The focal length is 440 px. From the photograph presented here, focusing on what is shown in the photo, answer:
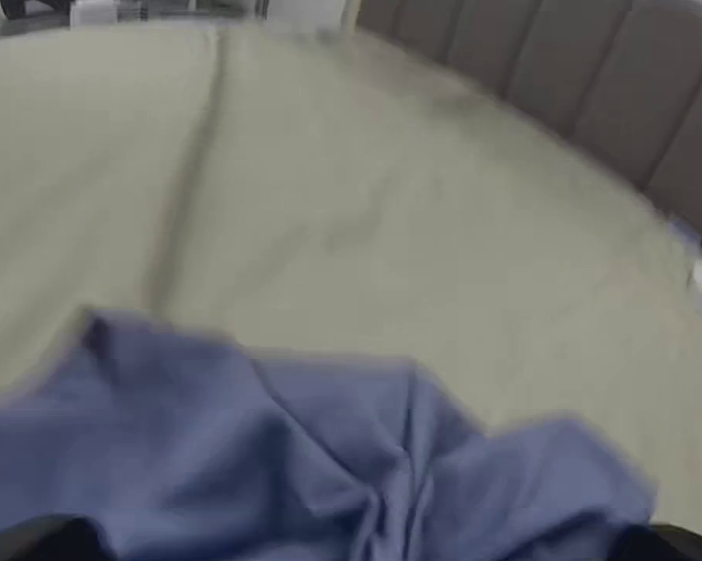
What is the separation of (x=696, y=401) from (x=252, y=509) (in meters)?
0.34

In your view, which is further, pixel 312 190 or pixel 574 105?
pixel 574 105

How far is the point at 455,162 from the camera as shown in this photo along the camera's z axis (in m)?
0.47

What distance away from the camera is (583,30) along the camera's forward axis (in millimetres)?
616

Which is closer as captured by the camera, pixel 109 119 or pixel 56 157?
pixel 56 157

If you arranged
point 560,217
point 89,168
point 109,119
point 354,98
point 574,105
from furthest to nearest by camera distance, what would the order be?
point 574,105 > point 354,98 > point 560,217 > point 109,119 > point 89,168

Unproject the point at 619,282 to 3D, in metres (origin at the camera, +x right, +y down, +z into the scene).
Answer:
(0.258, -0.002, 0.376)

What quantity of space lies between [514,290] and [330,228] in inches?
5.53

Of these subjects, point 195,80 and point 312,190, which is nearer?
point 312,190

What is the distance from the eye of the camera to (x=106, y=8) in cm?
235.4

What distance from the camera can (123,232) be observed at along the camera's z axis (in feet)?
0.79

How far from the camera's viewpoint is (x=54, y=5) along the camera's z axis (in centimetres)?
246.7

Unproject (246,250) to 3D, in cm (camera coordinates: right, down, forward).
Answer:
(-6.3, -1.8, 25.9)

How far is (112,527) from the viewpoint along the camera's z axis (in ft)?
0.38

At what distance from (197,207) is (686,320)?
46.2 centimetres

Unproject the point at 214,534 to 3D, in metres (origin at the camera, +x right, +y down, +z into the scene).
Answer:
(-0.045, 0.082, 0.124)

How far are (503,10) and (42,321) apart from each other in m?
0.87

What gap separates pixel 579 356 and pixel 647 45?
0.60m

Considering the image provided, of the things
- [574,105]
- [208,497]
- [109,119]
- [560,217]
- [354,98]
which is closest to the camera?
[208,497]

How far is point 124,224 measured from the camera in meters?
0.25

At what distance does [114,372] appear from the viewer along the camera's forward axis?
16.3 centimetres

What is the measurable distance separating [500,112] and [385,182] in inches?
18.14

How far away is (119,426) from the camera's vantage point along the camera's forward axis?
5.85 inches
